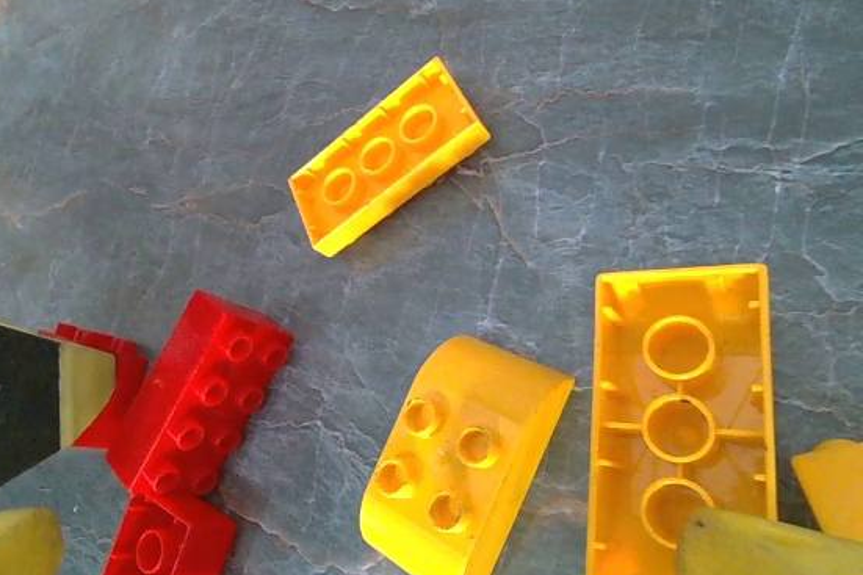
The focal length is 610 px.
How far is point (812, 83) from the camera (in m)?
0.140
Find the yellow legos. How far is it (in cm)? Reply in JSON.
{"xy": [464, 472], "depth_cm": 14.1}
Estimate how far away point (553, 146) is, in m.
0.173
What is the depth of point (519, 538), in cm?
14.9
